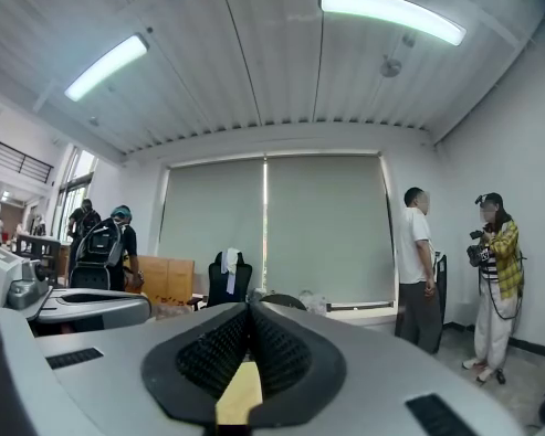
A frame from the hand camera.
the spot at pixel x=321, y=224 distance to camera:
2.51 meters
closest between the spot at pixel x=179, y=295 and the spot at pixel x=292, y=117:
The spot at pixel x=179, y=295
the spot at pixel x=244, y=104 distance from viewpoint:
2.14 meters
